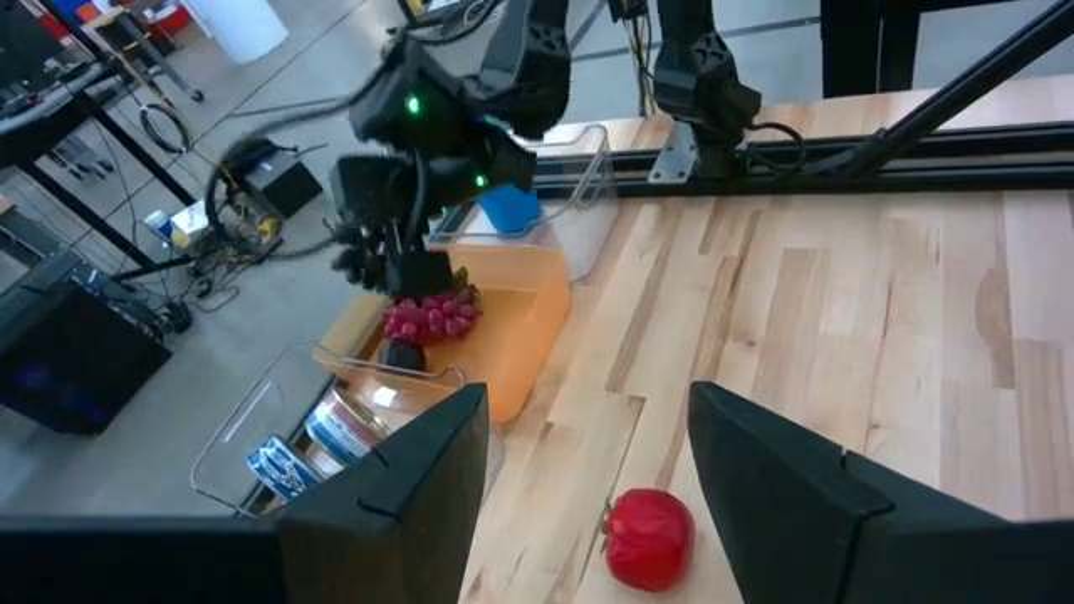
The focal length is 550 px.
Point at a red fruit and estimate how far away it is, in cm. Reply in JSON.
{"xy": [646, 529], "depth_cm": 36.6}
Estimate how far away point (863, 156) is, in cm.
53.9
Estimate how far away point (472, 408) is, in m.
0.091
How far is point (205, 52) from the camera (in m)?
5.886
